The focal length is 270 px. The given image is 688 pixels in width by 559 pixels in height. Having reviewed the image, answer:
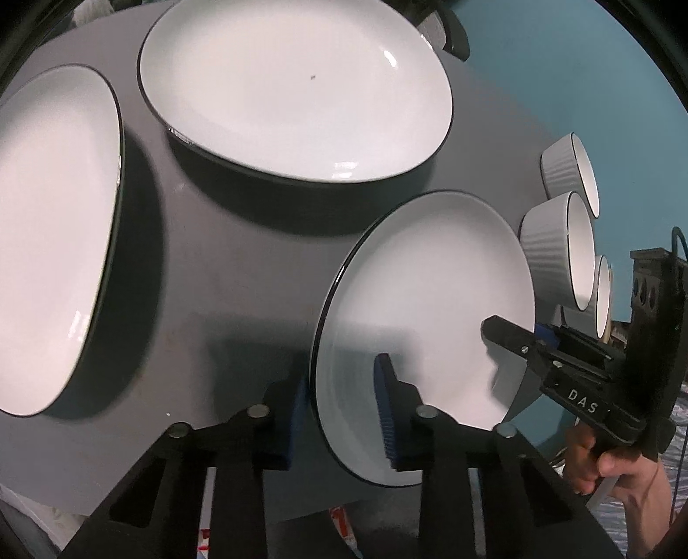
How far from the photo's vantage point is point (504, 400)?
16.9cm

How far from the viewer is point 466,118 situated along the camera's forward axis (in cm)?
18.9

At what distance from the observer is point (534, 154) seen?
0.813 feet

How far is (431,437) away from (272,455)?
4.5 cm

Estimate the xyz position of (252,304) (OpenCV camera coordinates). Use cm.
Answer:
(-4.4, 1.2, 12.4)

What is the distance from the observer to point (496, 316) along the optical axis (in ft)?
0.557

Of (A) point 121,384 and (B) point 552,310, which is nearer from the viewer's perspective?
(A) point 121,384

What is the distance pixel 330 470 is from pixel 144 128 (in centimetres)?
22.9

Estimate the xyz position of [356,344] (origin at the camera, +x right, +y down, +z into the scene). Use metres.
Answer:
(0.006, 0.033, 0.133)

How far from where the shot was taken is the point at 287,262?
13.1 cm

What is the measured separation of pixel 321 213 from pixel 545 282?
214 mm

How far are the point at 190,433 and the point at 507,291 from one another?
0.690 feet

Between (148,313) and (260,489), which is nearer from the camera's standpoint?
(260,489)

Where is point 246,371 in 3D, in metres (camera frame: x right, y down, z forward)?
(-0.048, 0.045, 0.122)

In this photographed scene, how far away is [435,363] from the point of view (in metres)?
0.160

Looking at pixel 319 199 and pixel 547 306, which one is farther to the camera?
pixel 547 306

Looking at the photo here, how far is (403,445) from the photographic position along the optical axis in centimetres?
6.4

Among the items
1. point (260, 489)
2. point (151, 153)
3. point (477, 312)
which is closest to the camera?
point (260, 489)

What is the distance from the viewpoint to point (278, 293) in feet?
0.424

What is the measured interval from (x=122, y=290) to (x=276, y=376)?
0.294ft

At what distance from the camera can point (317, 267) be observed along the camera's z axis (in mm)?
137

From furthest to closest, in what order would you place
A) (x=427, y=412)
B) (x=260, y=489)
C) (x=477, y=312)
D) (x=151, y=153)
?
(x=477, y=312) → (x=151, y=153) → (x=427, y=412) → (x=260, y=489)

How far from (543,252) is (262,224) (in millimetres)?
232
